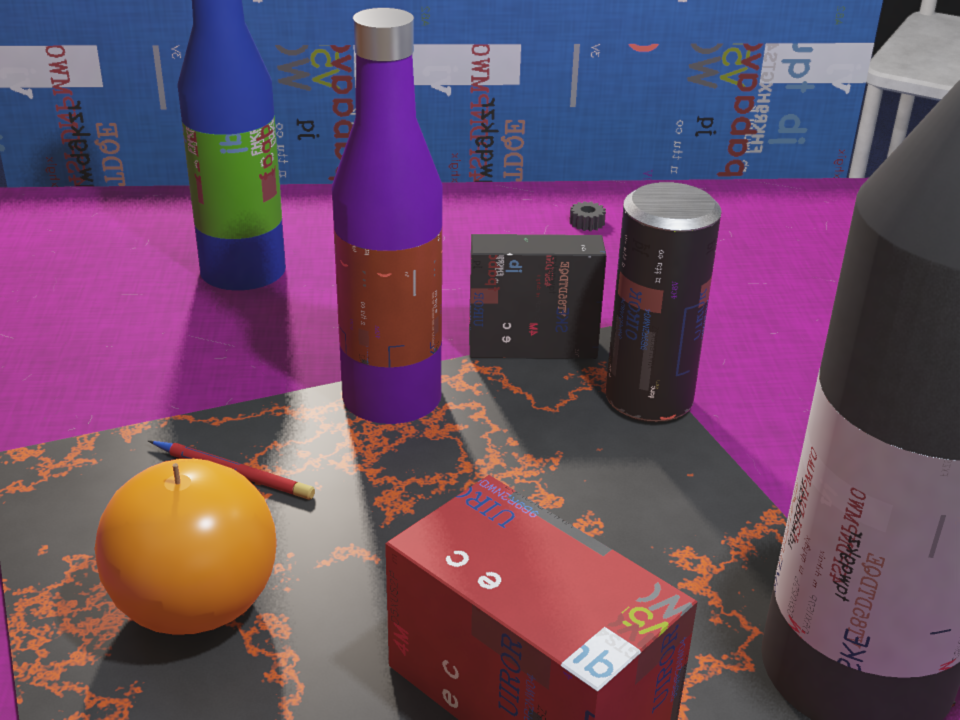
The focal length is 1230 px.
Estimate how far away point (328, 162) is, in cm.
110.1
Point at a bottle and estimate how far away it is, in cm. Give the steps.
Location: (388, 235)
Edge pixels: (333, 216), (441, 216)
Apparent size = 441 − 333 = 108 px
True size ≈ 5.8 cm
Distance from the camera = focal length × true size / apparent size = 1230 × 5.8 / 108 = 66.1 cm
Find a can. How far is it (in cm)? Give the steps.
Location: (661, 300)
Edge pixels: (651, 422), (674, 183)
Apparent size = √((674 − 651)² + (422 − 183)²) = 240 px
True size ≈ 13.9 cm
Distance from the camera = focal length × true size / apparent size = 1230 × 13.9 / 240 = 71.2 cm
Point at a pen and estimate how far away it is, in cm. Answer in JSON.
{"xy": [244, 469], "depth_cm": 66.9}
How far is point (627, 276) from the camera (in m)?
0.679
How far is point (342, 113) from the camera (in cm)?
107.6
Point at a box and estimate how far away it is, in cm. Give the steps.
Location: (531, 616)
Edge pixels: (387, 597), (690, 597)
Apparent size = 690 − 387 = 303 px
True size ≈ 13.1 cm
Distance from the camera = focal length × true size / apparent size = 1230 × 13.1 / 303 = 53.2 cm
